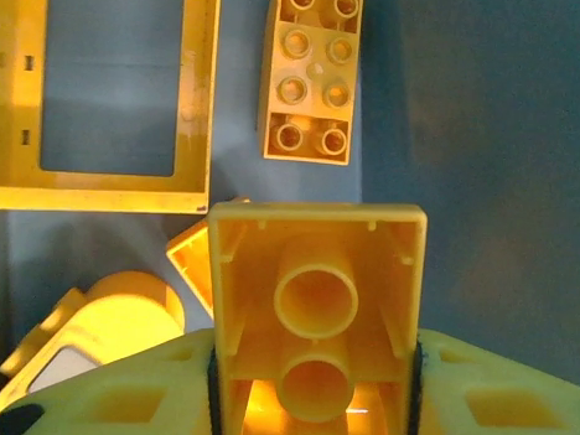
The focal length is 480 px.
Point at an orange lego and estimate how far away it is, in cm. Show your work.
Location: (310, 62)
Edges: (263, 65), (357, 73)
Apparent size = sqrt((357 - 263)**2 + (73 - 65)**2) = 94 px
Actual size ~ 3.4 cm
Depth = focal length * actual size / apparent size = 480 * 3.4 / 94 = 17.4 cm
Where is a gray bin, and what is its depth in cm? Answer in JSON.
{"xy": [497, 120], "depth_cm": 11.7}
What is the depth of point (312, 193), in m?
0.19
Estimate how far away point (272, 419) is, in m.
0.09
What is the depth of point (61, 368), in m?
0.14
